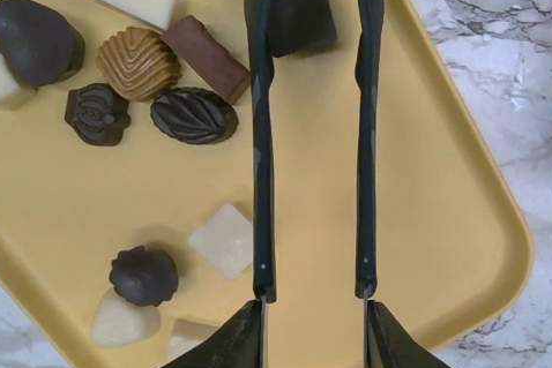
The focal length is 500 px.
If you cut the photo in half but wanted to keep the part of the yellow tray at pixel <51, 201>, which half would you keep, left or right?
left
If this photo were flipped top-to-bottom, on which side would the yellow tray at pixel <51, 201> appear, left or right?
left
